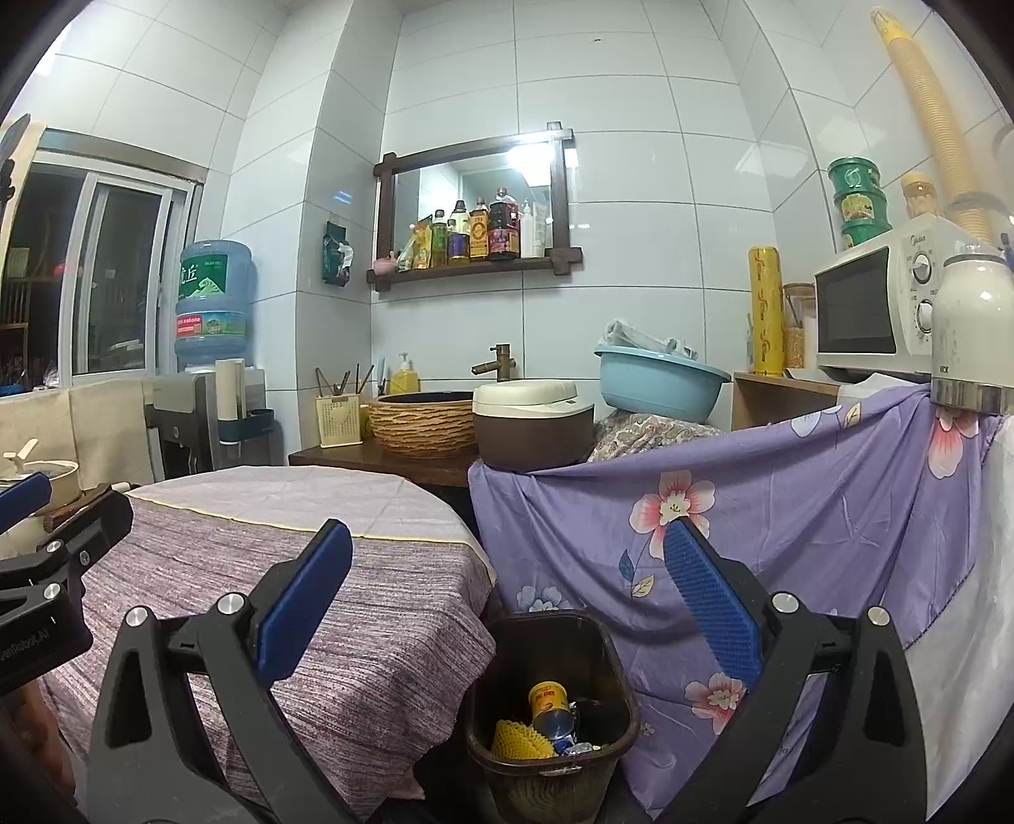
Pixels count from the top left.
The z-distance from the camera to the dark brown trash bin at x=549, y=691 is 21 in.
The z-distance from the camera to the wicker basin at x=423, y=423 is 36 in.
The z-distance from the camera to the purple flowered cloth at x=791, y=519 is 17 in.
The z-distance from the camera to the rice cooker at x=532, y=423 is 30 in.
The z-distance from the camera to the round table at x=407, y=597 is 15 in.
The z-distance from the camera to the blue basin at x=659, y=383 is 31 in.
